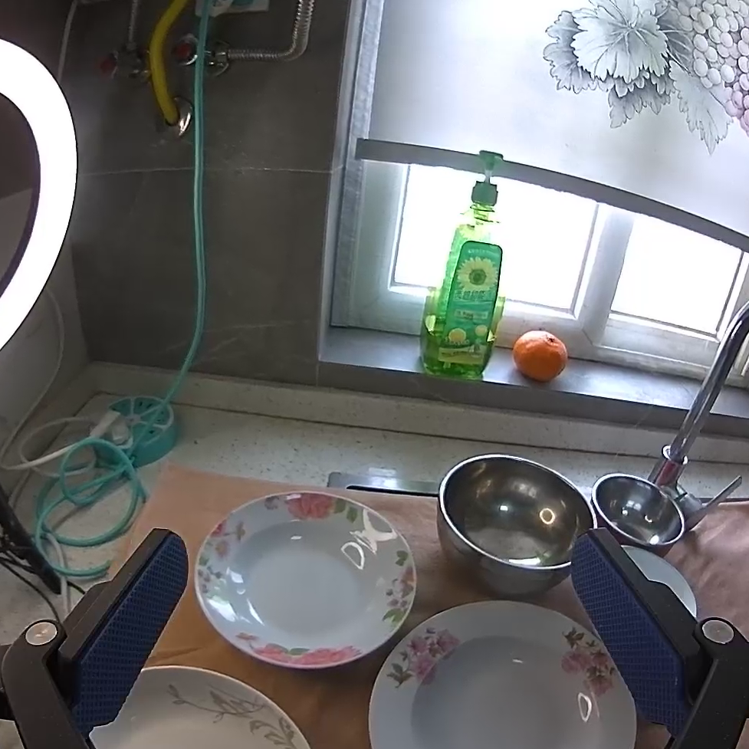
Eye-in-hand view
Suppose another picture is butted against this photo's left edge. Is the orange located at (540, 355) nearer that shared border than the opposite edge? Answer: no
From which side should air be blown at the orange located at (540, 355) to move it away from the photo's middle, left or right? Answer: left
